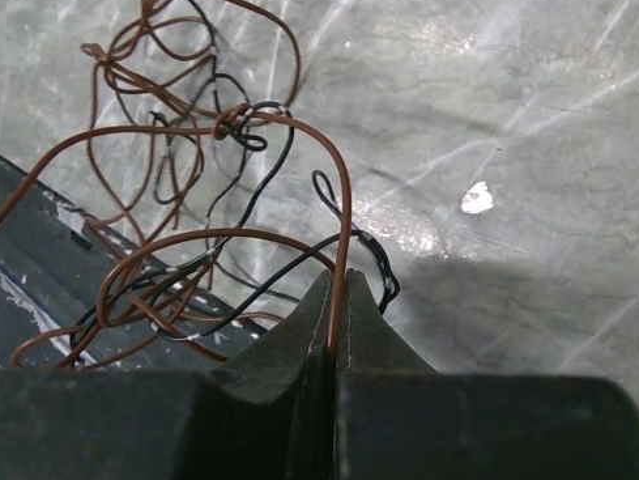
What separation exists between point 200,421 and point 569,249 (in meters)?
0.119

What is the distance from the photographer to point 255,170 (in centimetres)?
19.8

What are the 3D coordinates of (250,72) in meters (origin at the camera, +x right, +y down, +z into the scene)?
(-0.026, -0.064, 0.198)

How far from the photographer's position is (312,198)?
0.182 meters

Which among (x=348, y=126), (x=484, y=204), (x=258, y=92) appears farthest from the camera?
(x=258, y=92)

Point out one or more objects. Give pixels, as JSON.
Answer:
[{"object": "brown wire", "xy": [341, 215]}]

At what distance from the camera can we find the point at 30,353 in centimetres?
31.0

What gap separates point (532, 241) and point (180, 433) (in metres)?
0.122

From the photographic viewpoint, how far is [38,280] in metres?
0.306

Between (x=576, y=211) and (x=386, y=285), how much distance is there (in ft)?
0.202

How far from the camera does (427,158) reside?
0.153 m

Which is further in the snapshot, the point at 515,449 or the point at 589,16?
the point at 589,16

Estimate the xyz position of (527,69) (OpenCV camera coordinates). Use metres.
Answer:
(0.056, -0.046, 0.133)

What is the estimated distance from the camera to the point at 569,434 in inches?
1.20

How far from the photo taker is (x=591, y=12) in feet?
0.401

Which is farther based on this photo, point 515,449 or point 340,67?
point 340,67

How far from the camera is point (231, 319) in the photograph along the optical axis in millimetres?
207

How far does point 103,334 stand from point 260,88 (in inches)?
6.00
